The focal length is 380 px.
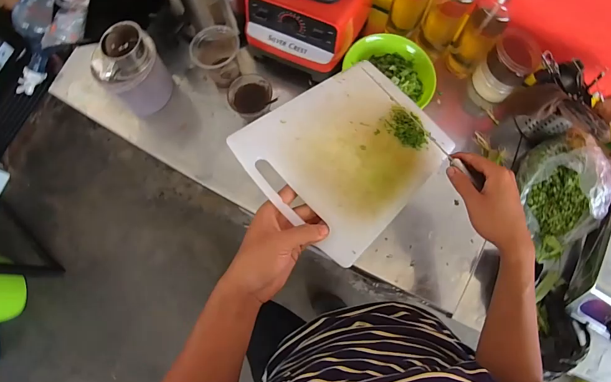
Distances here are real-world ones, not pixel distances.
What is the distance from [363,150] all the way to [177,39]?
439mm

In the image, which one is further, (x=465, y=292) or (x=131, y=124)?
(x=131, y=124)

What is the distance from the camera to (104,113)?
0.712 meters

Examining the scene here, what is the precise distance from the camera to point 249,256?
0.402m

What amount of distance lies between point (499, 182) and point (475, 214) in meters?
0.050

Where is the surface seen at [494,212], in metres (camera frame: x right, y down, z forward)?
(0.227, 0.028, 0.422)

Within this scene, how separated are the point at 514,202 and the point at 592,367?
0.531 m

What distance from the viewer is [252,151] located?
455mm

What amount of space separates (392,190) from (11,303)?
5.470 feet

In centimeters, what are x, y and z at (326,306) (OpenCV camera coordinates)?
(8.3, 44.9, 144.4)

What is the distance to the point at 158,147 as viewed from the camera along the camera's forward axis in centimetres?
69.9

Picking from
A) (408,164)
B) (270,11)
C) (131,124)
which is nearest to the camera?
(408,164)

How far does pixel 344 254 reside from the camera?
0.431 meters

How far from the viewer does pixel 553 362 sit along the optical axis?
537mm

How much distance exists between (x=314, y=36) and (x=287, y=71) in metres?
0.135

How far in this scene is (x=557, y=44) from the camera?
1.803 feet

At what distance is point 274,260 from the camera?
403 mm

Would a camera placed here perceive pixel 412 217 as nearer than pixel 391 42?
No

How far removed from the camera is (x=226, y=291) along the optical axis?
1.282 feet

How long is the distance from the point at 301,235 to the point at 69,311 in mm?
1354

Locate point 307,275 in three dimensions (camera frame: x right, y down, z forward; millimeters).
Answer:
(10, 313, 1404)

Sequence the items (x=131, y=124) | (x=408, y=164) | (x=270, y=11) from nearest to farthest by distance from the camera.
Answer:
(x=408, y=164)
(x=270, y=11)
(x=131, y=124)
